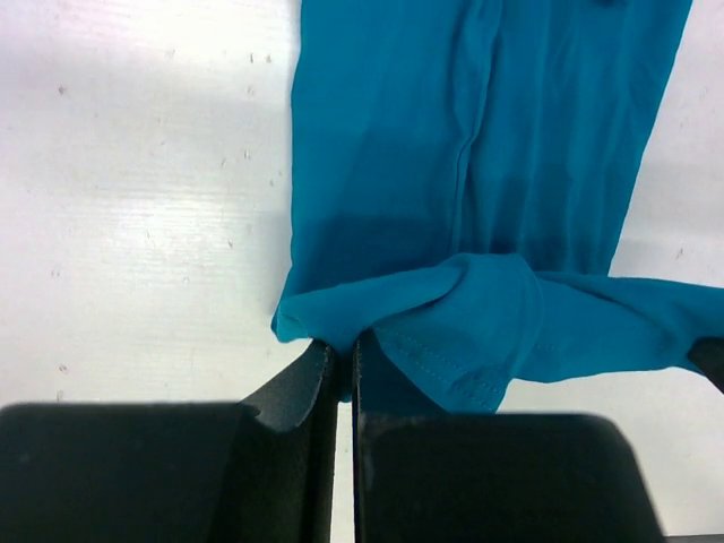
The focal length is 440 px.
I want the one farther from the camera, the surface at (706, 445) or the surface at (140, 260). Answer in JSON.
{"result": "surface at (706, 445)"}
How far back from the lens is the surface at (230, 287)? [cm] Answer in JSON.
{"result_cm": 24.7}
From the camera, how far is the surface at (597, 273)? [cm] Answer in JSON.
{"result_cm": 26.6}
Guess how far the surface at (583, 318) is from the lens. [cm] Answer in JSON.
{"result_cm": 17.5}
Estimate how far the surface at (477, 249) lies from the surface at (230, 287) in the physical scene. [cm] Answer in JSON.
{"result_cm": 13.9}
